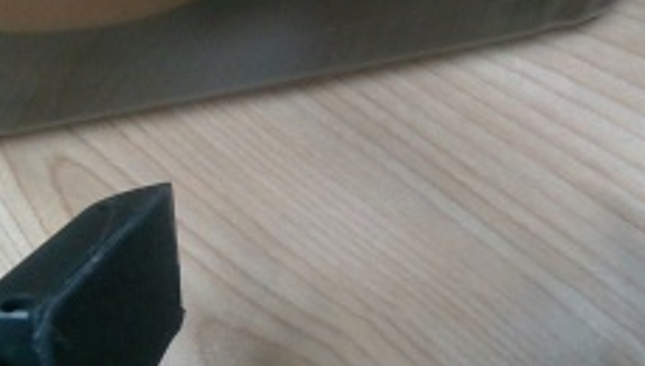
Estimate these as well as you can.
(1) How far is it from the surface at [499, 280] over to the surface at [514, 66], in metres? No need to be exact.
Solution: 0.06 m
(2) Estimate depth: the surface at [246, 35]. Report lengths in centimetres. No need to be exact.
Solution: 13 cm
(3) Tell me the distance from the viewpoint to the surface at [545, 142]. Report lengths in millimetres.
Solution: 135 mm
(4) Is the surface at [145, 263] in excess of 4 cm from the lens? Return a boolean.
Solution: True
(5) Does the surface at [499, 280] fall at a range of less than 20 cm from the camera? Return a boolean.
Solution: True
